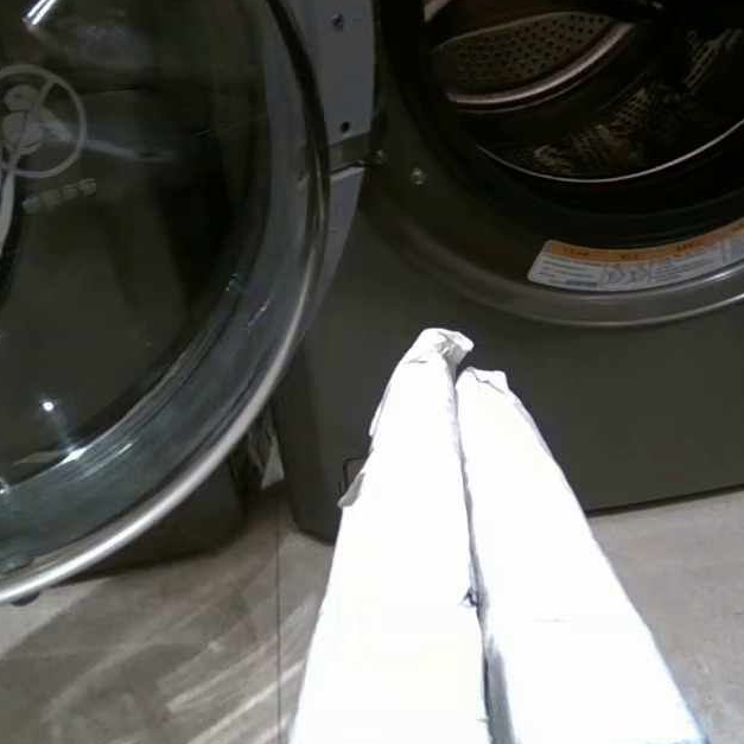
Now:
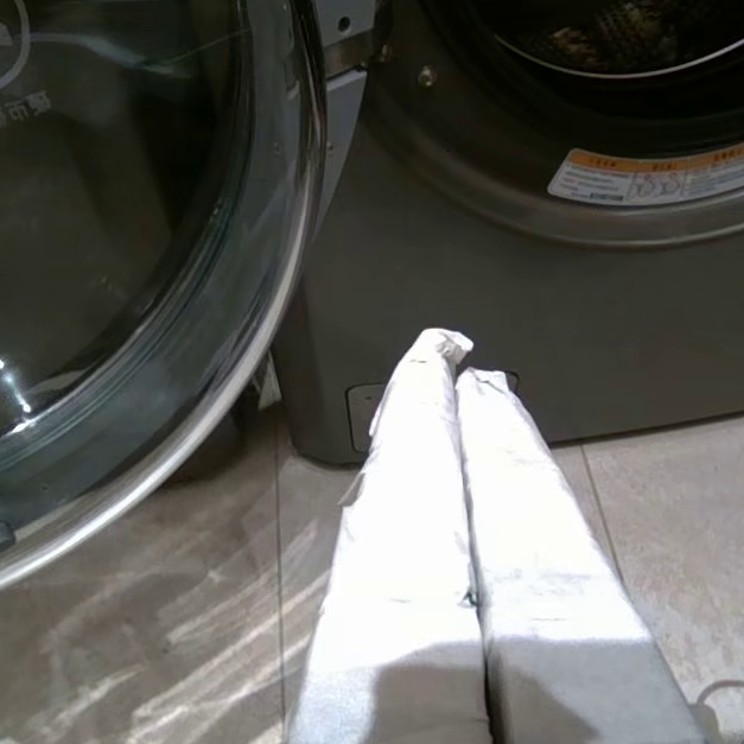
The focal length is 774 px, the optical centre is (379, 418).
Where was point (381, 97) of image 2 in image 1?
[377, 194]
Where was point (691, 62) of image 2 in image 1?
[653, 168]
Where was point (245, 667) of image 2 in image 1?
[242, 735]
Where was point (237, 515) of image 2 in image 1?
[239, 588]
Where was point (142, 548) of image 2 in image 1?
[145, 620]
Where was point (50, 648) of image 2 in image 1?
[51, 717]
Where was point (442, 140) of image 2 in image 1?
[432, 232]
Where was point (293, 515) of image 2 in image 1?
[292, 588]
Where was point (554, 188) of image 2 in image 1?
[534, 275]
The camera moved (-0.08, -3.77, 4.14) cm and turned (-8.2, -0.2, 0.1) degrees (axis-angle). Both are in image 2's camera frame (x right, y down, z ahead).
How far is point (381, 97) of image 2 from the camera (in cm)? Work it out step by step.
In image 1: (377, 194)
Lens distortion: small
Corrected for the turn = (377, 194) rotated by (8.2, 0.2, -0.1) degrees = (379, 68)
Disparity in y = 68 - 97 = -29 px
Pixels from centre = 68 - 418 = -350 px
Depth = (focal length · move down - pixels from centre · move ahead) / disparity = (774 · (-3.77) - (-350) · 4.14) / (-29) = (-2917.98 - (-1449)) / (-29) = -1468.98 / (-29) = 50.7 cm
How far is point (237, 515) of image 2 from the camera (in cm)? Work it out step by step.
In image 1: (239, 588)
Lens distortion: small
Corrected for the turn = (239, 588) rotated by (8.2, 0.2, -0.1) degrees = (245, 475)
Disparity in y = 475 - 515 = -40 px
Pixels from centre = 475 - 418 = 57 px
Depth = (focal length · move down - pixels from centre · move ahead) / disparity = (774 · (-3.77) - 57 · 4.14) / (-40) = (-2917.98 - 235.98) / (-40) = -3153.96 / (-40) = 78.8 cm
